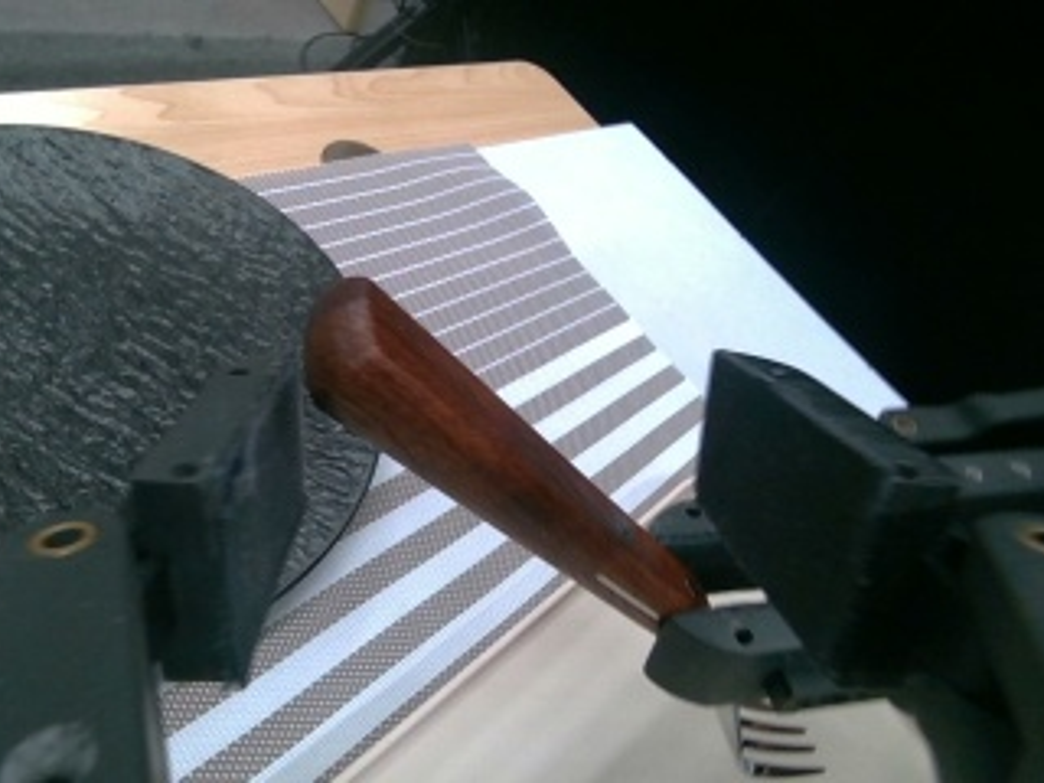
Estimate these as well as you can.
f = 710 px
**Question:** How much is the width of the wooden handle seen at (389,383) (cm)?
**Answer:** 1.6cm.

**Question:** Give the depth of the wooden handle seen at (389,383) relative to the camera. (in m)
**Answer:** 0.079m.

